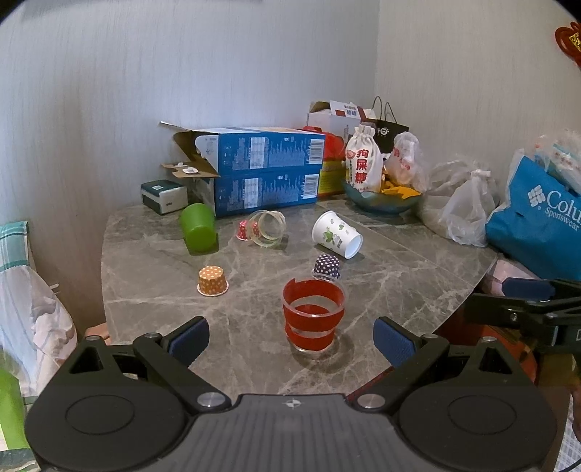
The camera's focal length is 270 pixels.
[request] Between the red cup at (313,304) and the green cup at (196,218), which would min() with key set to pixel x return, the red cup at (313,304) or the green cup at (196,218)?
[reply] the green cup
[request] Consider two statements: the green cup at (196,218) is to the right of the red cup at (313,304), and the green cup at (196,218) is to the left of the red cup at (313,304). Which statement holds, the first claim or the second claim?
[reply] the second claim
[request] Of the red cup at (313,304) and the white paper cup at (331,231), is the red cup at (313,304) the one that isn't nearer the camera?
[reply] no
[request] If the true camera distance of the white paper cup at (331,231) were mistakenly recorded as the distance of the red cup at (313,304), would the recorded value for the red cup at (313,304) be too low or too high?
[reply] too high
